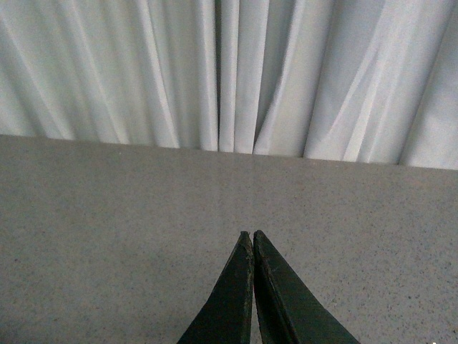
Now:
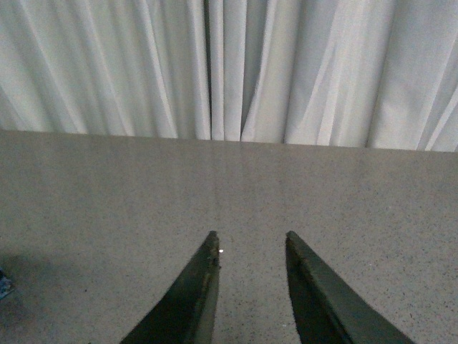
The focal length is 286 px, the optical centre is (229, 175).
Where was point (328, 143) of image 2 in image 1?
[355, 159]
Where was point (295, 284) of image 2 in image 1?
on the gripper
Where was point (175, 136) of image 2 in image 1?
[176, 146]
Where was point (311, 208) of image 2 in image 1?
[347, 252]
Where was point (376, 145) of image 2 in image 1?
[413, 164]
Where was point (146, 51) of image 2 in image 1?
[143, 47]
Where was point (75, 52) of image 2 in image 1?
[57, 46]
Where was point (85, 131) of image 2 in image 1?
[71, 137]
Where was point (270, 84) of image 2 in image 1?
[292, 91]
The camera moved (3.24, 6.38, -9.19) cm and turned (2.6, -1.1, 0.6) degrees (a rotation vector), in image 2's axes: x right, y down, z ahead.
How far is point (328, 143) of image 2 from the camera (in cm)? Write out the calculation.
In image 1: (355, 159)
Lens distortion: small
With the camera's turn undone = (355, 159) rotated by (-2.6, 1.1, -0.6) degrees = (361, 171)
Parallax in x = 361 - 328 = 33 px
Pixels from centre = 361 - 229 = 132 px
Depth = (focal length * move right - pixels from centre * move ahead) / parallax = (286 * 3.24 - 132 * (-9.19)) / 33 = (926.64 - (-1213.08)) / 33 = 2139.72 / 33 = 64.8 cm
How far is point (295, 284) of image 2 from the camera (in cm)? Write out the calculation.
In image 1: it moves with the camera, so can't triangulate
Estimated depth: about 8.5 cm
